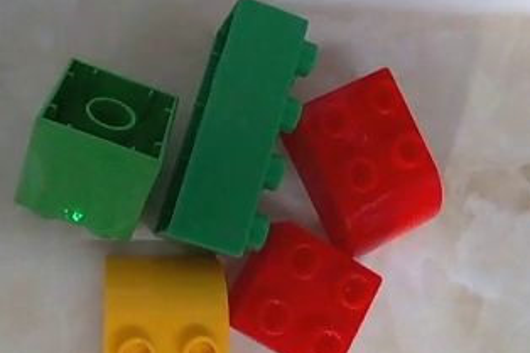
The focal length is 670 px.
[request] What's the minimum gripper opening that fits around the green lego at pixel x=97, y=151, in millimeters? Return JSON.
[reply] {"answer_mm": 31}
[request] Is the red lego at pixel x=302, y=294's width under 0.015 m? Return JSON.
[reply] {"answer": false}
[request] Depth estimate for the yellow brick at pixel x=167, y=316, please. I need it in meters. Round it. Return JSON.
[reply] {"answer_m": 0.17}
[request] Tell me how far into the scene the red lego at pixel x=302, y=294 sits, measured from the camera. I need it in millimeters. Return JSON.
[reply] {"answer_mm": 172}
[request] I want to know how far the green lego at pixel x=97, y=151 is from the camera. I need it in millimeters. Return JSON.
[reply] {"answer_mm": 158}
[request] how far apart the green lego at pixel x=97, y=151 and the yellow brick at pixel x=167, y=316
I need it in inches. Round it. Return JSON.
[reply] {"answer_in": 2}
